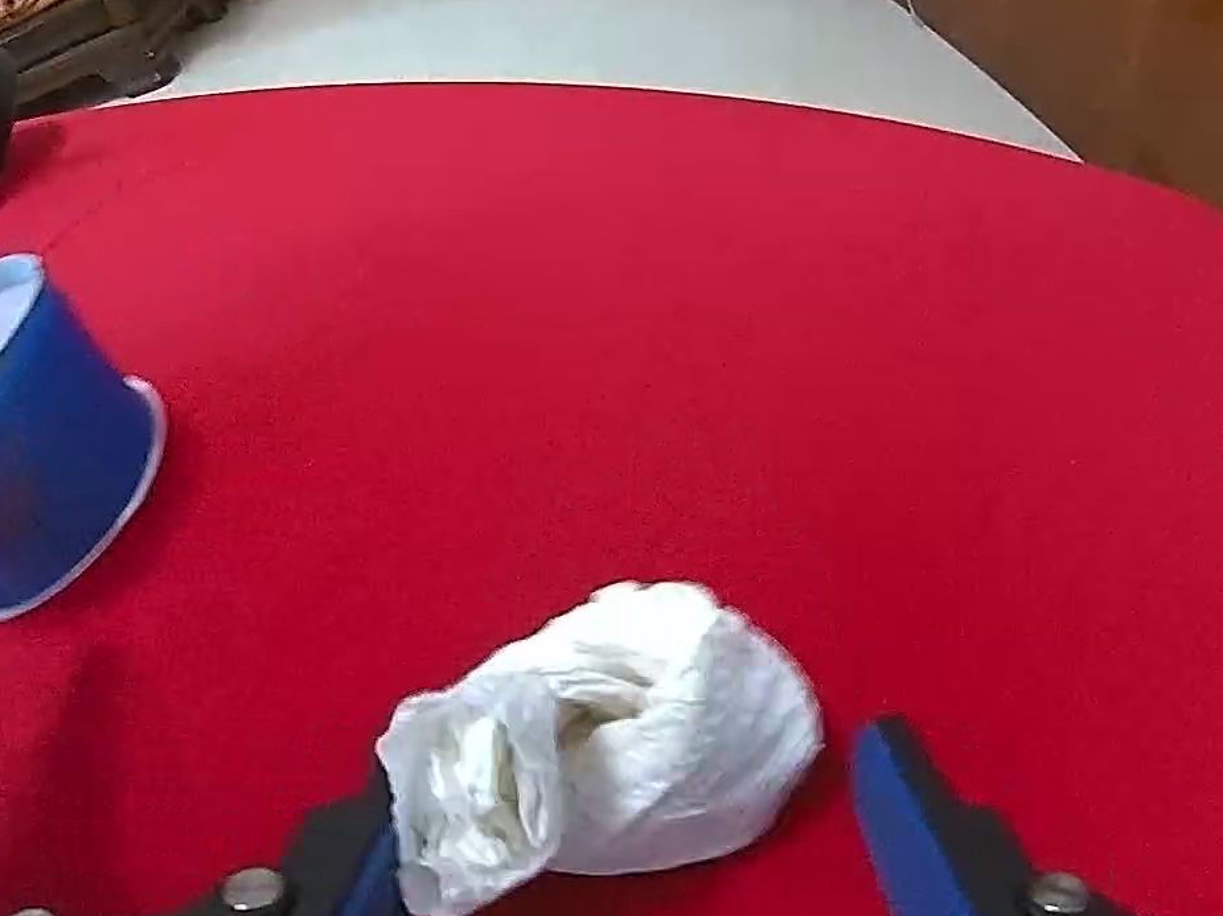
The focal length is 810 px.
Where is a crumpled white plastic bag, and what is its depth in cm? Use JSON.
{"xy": [615, 747], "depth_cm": 10.3}
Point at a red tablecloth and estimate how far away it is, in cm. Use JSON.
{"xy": [643, 333], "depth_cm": 18.7}
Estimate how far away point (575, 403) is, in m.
0.174
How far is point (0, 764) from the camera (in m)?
0.124
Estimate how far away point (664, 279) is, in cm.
19.8
